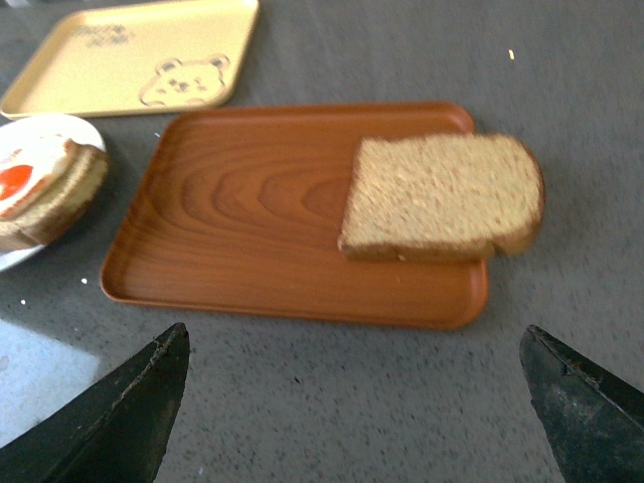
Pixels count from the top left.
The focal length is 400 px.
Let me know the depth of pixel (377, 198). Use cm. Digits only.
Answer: 32.3
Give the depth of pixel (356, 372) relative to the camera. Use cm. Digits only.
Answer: 27.3
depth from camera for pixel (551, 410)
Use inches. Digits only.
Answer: 3.4
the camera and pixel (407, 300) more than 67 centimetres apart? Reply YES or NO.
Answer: NO
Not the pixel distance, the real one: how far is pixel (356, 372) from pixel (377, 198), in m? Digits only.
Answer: 0.136
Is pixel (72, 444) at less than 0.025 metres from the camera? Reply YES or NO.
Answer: NO
